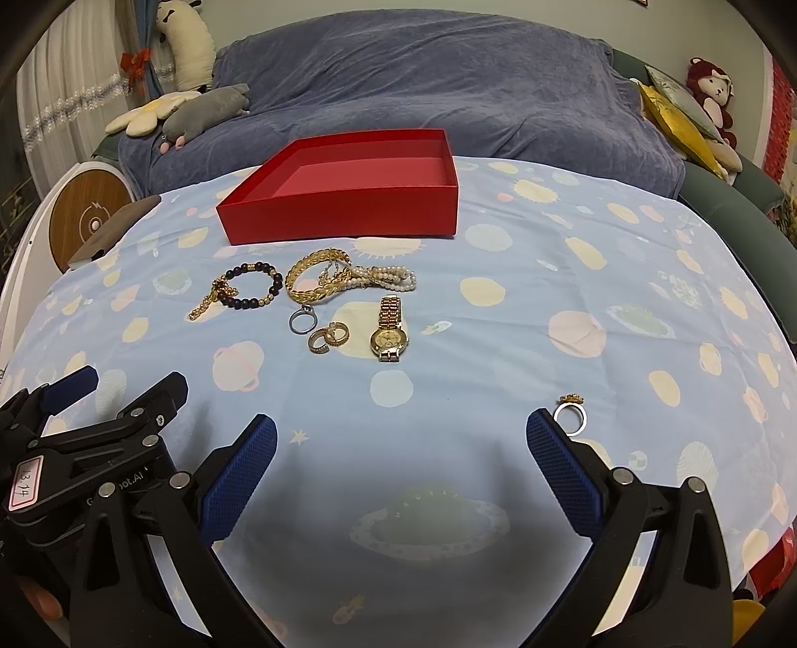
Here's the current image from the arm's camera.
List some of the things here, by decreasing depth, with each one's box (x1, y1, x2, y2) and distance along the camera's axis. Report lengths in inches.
1. gray plush toy: [160, 84, 250, 154], 33.4 in
2. red box: [217, 129, 458, 245], 14.4 in
3. black bead bracelet: [188, 262, 283, 321], 9.3 in
4. gold bracelet: [285, 248, 416, 304], 8.8 in
5. gold ring: [323, 322, 350, 347], 8.0 in
6. gold wristwatch: [370, 295, 408, 362], 7.6 in
7. gold ring: [553, 394, 587, 437], 6.2 in

